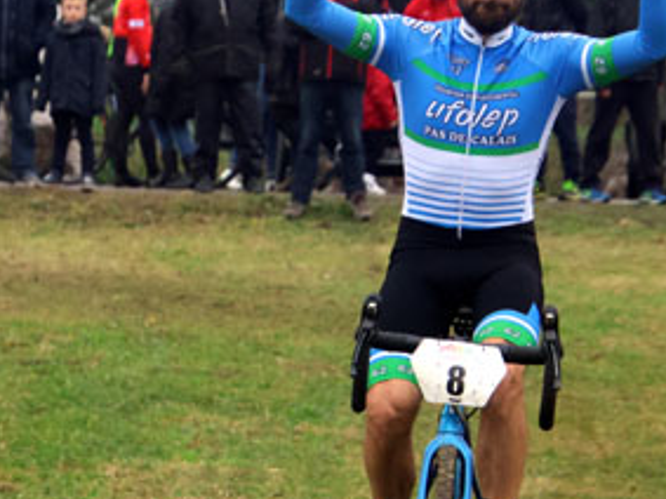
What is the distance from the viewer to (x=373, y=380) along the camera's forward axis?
5.74 meters

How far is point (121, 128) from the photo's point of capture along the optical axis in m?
18.8

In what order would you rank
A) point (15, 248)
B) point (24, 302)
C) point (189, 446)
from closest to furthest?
point (189, 446) → point (24, 302) → point (15, 248)

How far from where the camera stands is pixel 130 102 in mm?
18623

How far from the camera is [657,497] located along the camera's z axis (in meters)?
8.25

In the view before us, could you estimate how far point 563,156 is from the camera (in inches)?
748

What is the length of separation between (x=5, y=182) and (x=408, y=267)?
13.1 m

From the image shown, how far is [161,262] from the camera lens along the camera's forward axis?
14.4 m

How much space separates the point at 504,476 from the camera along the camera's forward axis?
18.8 feet

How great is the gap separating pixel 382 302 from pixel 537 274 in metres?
0.44

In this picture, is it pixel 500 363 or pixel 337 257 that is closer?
pixel 500 363

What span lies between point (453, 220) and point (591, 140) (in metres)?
12.7

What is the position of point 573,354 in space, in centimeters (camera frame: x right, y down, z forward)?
(127, 55, 1136)

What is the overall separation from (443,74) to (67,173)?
14294mm

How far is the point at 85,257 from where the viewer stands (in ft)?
47.5

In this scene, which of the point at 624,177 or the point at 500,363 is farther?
the point at 624,177

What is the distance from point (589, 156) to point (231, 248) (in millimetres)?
4551

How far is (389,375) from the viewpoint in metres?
5.70

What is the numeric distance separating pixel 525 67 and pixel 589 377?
16.1ft

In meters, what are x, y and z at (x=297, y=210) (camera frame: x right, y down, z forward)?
(-0.28, -0.30, 16.64)

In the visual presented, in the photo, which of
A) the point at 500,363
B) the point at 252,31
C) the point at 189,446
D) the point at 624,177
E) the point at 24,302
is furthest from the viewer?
the point at 624,177

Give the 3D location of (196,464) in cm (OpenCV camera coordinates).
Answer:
(-54, 85, 842)

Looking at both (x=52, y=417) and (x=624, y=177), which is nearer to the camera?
(x=52, y=417)
